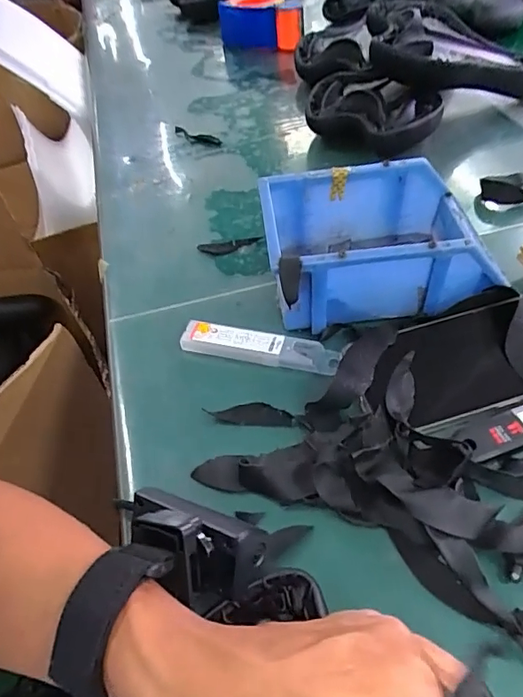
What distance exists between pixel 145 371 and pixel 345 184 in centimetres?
22.8

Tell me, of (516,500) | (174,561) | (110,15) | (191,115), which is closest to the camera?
(174,561)

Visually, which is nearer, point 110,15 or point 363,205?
point 363,205

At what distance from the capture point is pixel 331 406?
1.163 feet

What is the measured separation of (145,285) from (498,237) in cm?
33.4

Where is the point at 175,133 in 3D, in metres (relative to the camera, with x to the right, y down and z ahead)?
(-0.114, -0.283, 0.668)

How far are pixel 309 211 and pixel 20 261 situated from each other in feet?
1.75

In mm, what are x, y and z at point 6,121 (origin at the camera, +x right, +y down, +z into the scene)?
(-472, -419, 941)

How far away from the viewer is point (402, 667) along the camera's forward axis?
168 millimetres

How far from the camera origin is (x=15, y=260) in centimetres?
78.4

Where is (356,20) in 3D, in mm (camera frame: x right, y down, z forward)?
(147, -506, 786)

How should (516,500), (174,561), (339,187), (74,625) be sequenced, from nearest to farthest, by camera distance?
(74,625) < (174,561) < (516,500) < (339,187)

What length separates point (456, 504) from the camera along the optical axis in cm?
28.4

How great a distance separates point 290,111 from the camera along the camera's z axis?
2.218 feet

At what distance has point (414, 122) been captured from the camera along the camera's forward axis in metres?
0.56

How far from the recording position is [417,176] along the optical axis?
17.00 inches

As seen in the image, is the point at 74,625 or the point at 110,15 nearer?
the point at 74,625

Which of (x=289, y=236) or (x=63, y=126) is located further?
(x=63, y=126)

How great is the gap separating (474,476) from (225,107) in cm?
58.9

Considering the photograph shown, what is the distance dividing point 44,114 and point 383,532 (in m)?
0.95

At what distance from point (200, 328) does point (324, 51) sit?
19.58 inches

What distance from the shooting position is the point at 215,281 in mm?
463

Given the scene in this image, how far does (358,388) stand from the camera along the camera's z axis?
347 mm
